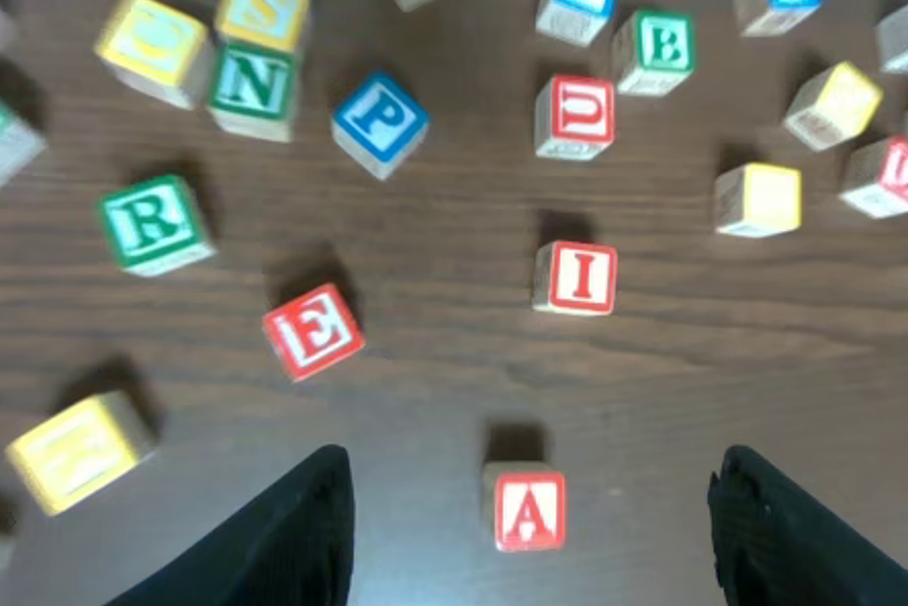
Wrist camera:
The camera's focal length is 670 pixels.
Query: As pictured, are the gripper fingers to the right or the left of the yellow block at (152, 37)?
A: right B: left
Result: A
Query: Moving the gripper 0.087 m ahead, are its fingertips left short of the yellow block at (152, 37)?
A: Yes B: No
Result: A
